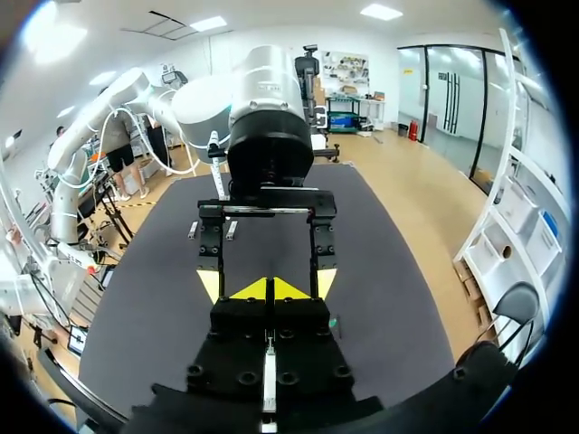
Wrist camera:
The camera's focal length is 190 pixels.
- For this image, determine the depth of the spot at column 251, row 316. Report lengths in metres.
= 0.074
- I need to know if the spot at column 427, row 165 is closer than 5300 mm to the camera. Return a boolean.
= true
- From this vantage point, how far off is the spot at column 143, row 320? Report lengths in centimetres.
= 24.2
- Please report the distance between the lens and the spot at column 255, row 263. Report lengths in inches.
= 13.6
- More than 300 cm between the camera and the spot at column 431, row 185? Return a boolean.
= false
